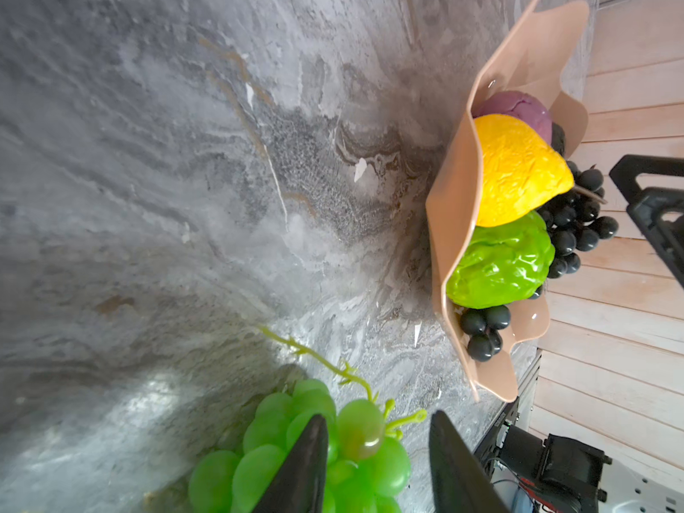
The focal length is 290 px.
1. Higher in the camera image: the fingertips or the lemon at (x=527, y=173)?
the lemon at (x=527, y=173)
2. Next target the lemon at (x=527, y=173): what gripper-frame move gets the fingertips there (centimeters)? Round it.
right 7 centimeters / up 6 centimeters / forward 7 centimeters
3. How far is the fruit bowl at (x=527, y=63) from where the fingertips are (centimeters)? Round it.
approx. 23 centimeters
